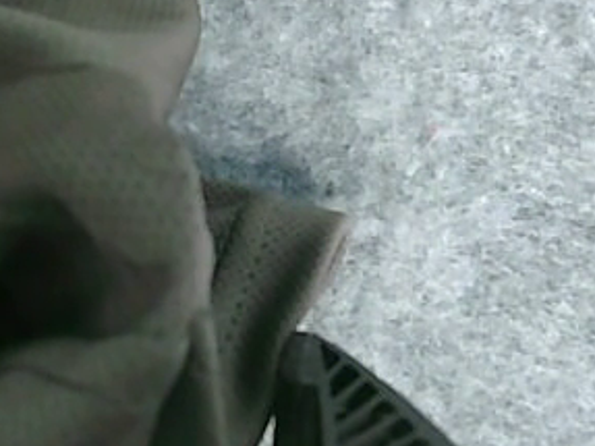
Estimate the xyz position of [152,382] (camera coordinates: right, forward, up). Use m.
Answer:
(-0.017, 0.113, -0.019)

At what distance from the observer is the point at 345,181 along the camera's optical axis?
172mm

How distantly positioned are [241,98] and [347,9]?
0.026 meters

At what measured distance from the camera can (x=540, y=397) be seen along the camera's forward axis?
0.559 ft

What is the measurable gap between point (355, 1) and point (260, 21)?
0.061ft

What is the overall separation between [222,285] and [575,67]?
85 millimetres

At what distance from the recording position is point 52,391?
0.107 metres

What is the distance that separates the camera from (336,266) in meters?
0.167

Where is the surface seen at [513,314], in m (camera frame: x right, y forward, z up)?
(0.038, 0.172, -0.016)

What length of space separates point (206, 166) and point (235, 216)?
1.15 inches

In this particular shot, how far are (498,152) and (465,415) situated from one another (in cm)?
4.8

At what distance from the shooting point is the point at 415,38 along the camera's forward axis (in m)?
0.177

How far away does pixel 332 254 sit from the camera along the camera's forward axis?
6.46 inches

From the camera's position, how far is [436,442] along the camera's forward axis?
10.6cm

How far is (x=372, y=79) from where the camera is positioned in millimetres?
175

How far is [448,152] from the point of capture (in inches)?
6.87

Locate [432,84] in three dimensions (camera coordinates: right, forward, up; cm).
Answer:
(2.5, 17.6, 2.6)

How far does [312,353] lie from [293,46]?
6.9cm
